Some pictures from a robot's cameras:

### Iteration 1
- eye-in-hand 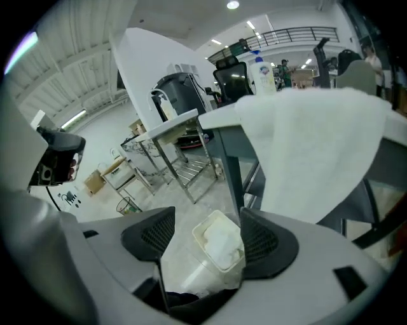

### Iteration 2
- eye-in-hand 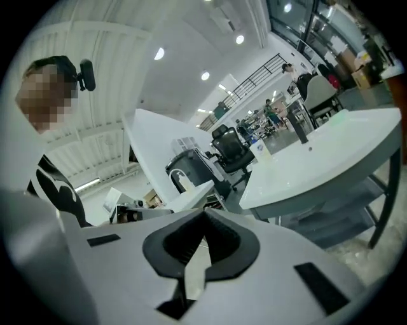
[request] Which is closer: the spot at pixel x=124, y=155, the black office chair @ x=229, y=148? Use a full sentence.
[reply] In this photo, of the spot at pixel x=124, y=155 and the black office chair @ x=229, y=148, the one closer to the camera is the black office chair @ x=229, y=148.
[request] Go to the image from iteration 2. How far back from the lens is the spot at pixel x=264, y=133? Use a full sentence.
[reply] The photo places the spot at pixel x=264, y=133 at a depth of 4.900 m.
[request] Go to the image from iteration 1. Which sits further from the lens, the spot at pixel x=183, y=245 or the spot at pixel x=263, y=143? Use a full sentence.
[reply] Of the spot at pixel x=263, y=143 and the spot at pixel x=183, y=245, the one sitting further away is the spot at pixel x=183, y=245.
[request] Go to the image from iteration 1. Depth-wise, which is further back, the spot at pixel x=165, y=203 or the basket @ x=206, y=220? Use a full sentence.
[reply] Of the pair the spot at pixel x=165, y=203 and the basket @ x=206, y=220, the one farther out is the spot at pixel x=165, y=203.
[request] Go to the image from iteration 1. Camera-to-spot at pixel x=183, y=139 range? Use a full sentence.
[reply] The spot at pixel x=183, y=139 appears at a camera distance of 1.411 m.
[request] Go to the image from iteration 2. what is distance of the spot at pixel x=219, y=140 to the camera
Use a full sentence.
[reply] Relative to the camera, the spot at pixel x=219, y=140 sits at a depth of 1.824 m.
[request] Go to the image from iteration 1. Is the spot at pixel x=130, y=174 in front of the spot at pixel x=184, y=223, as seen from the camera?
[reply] No
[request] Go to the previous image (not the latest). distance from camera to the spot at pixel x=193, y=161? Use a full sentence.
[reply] Measured from the camera, the spot at pixel x=193, y=161 is 1.303 m away.
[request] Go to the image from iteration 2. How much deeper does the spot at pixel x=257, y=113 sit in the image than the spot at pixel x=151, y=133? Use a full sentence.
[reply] The range offset of the spot at pixel x=257, y=113 beyond the spot at pixel x=151, y=133 is 2.249 m.
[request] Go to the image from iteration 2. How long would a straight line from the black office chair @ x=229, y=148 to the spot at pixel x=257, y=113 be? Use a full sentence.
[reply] Measured in 3D, the distance from the black office chair @ x=229, y=148 to the spot at pixel x=257, y=113 is 4.970 m.
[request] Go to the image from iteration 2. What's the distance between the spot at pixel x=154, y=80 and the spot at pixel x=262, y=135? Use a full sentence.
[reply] Going straight from the spot at pixel x=154, y=80 to the spot at pixel x=262, y=135 covers 6.425 m.
